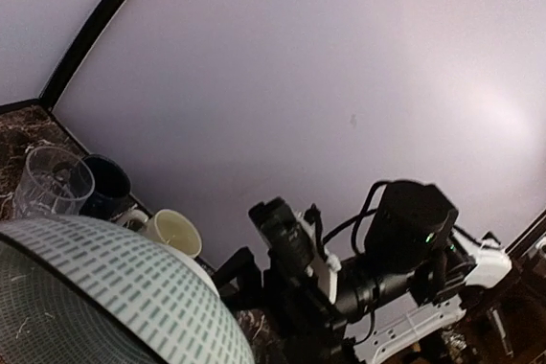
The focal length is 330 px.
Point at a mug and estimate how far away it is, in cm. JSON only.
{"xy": [169, 228], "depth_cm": 51.2}
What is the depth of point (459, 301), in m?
0.419
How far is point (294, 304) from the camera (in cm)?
23.3
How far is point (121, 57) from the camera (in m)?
0.602
